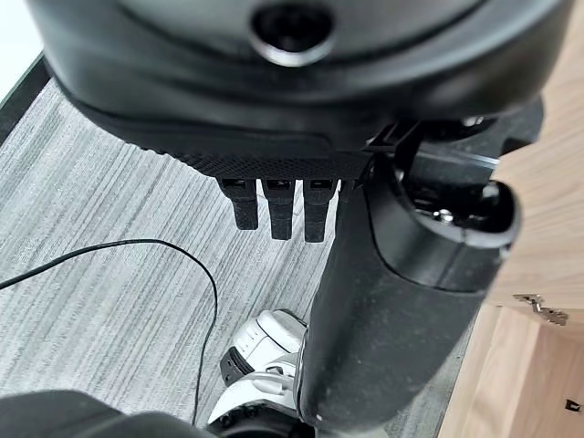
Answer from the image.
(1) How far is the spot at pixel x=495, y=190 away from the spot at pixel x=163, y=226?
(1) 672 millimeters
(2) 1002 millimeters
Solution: 1
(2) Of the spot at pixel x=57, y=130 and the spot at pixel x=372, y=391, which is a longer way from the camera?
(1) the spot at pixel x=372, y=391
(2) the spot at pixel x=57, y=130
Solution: 2
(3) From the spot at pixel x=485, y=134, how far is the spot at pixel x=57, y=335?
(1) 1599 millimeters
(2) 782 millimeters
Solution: 2
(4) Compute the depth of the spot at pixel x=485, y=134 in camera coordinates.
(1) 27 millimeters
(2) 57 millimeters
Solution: 2
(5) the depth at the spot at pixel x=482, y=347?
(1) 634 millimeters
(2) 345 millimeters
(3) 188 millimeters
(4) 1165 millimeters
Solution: 1
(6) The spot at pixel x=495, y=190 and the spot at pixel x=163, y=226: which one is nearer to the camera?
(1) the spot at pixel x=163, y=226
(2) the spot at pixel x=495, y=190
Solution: 2
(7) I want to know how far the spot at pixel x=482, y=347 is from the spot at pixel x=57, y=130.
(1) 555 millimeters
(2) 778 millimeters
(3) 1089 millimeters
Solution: 3
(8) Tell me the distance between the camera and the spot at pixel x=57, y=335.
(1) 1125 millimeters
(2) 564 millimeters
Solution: 2
